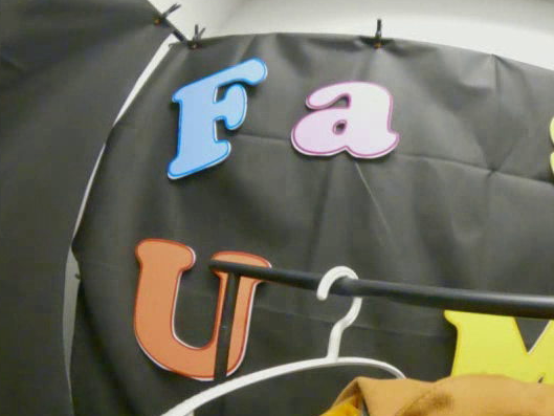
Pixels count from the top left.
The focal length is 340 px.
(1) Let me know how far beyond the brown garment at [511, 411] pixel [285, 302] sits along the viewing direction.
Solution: Roughly 471 millimeters farther from the camera.
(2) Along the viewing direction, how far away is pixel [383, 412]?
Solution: Approximately 93 millimeters.
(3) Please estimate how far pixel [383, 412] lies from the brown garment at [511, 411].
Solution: I'd say 55 millimeters.
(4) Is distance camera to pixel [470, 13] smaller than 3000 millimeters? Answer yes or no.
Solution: yes
